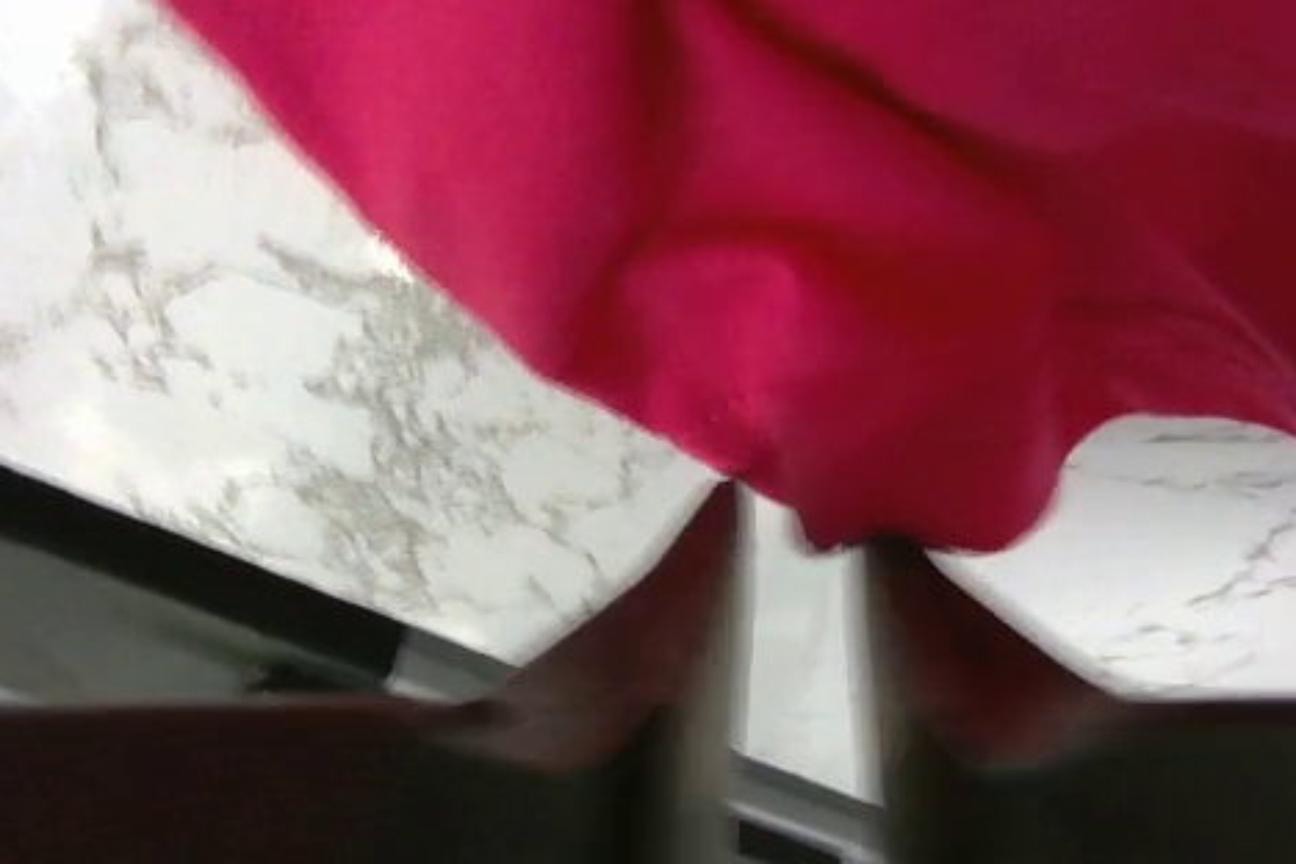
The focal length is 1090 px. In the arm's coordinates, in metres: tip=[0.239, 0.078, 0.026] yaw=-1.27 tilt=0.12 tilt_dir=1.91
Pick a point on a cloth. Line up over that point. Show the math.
Cloth: pixel (901, 90)
Going straight down, the gripper lands at: (813, 396)
Offset right in the image: about 0.009 m
Offset up in the image: about 0.069 m
Image right, in the arm's axes = (cos(yaw), sin(yaw)) = (cos(-1.27), sin(-1.27)) = (0.296, -0.955)
Image up, in the arm's axes = (-sin(yaw), cos(yaw)) = (0.955, 0.296)
Move = offset right * image right + offset up * image up = 0.009 * (0.296, -0.955) + 0.069 * (0.955, 0.296) = (0.069, 0.012) m
New position = tip + move = (0.239, 0.078) + (0.069, 0.012) = (0.308, 0.090) m
Length of the move = sqrt(0.069^2 + 0.012^2) = 0.070 m
Already lined up (within 0.02 m)? 0.070 >= 0.02, so no
